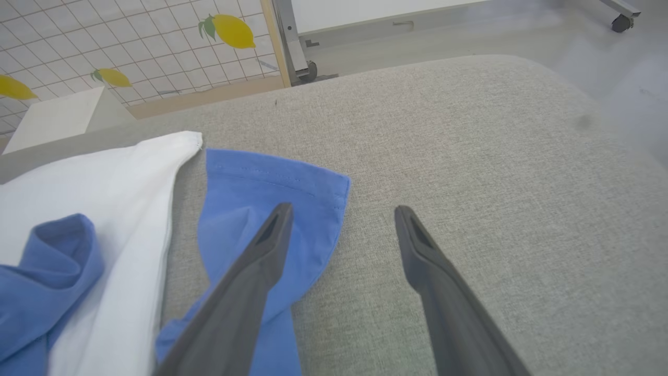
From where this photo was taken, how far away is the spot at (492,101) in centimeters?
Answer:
The spot at (492,101) sits about 22.9 centimetres away.
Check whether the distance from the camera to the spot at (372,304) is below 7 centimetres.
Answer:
no
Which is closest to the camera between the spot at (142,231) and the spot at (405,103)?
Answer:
The spot at (142,231).
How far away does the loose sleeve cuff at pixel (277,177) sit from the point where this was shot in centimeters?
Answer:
Around 15.8 centimetres.
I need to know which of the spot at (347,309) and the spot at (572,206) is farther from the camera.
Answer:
The spot at (572,206) is further.
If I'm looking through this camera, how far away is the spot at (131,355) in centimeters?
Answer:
It's roughly 13.0 centimetres from the lens.
